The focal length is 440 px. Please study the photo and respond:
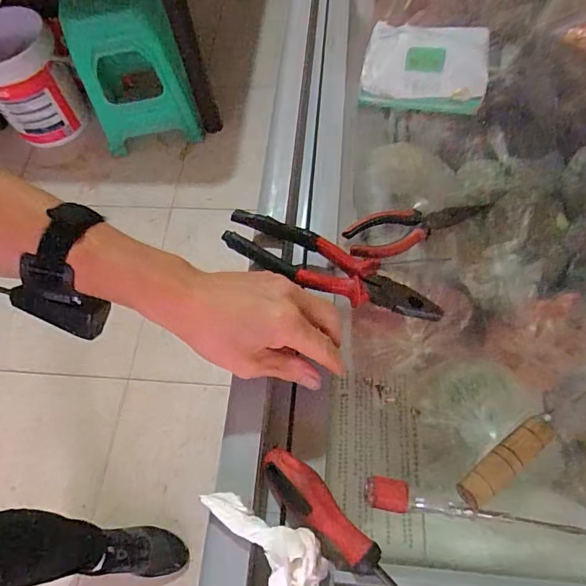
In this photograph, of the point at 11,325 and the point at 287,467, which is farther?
the point at 11,325

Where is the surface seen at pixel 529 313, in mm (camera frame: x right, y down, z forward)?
(298, 25, 557)

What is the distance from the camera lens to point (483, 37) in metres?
0.51

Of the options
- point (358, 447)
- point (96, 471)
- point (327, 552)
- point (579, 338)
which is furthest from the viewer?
point (96, 471)

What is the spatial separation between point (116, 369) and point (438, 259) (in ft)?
3.19

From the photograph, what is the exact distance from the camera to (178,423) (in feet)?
3.84

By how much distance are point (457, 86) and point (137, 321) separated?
1028 millimetres

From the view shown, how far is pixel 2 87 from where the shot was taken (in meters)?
1.43

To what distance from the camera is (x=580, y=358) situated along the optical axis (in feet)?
1.73

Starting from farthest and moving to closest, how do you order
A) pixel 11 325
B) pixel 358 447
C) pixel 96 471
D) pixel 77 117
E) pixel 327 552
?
pixel 77 117, pixel 11 325, pixel 96 471, pixel 358 447, pixel 327 552

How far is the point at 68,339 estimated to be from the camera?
1.26 meters

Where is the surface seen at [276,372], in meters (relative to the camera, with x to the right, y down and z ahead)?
(-0.013, 0.063, 0.351)

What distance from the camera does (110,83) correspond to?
1469mm

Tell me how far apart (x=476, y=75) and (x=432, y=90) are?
5.5 cm

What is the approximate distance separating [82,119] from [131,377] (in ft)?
3.10

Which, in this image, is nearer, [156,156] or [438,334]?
[438,334]

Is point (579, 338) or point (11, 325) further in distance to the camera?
point (11, 325)

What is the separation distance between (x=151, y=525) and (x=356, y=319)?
2.617ft

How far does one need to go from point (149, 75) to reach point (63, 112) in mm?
340

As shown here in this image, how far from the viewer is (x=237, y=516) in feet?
1.04

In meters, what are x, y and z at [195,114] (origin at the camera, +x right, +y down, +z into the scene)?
(-0.338, -0.615, 1.528)

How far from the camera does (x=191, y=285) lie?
334 mm

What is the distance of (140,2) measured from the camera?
128.1 cm
